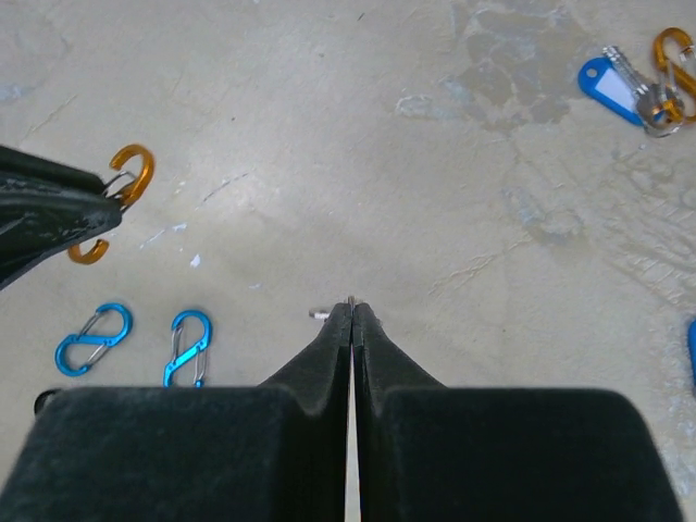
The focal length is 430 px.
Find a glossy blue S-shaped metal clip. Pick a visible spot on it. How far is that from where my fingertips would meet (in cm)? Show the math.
Where the fingertips would meet: pixel (351, 312), depth: about 15.0 cm
Glossy blue S-shaped metal clip: pixel (83, 337), depth: about 24.4 cm
Ahead = object depth - fingertip depth = 24.4 - 15.0 = 9.4 cm
Right of the fingertips: about -15.6 cm
Down from the fingertips: about 2.5 cm
Total distance = sqrt(ahead^2 + right^2 + down^2) = sqrt(9.4^2 + (-15.6)^2 + 2.5^2) = 18.4 cm
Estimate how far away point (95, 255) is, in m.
0.168
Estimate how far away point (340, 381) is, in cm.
8.2
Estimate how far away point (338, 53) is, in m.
0.240
